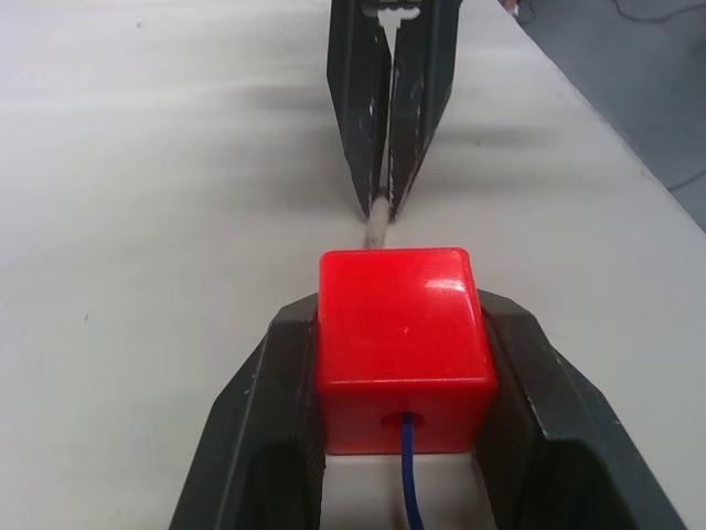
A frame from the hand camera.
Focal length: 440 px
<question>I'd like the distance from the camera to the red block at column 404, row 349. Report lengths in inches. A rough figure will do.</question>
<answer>I'd estimate 3 inches.</answer>
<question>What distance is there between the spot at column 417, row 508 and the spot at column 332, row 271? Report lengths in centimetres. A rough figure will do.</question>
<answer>~5 centimetres</answer>
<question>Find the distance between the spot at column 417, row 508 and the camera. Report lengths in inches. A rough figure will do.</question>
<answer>3 inches or so.</answer>
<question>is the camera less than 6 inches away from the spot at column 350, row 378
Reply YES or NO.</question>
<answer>YES</answer>
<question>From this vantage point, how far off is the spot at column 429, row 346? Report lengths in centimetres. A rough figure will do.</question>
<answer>It's 7 centimetres away.</answer>
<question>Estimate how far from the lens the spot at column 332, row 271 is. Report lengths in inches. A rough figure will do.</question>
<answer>Around 3 inches.</answer>
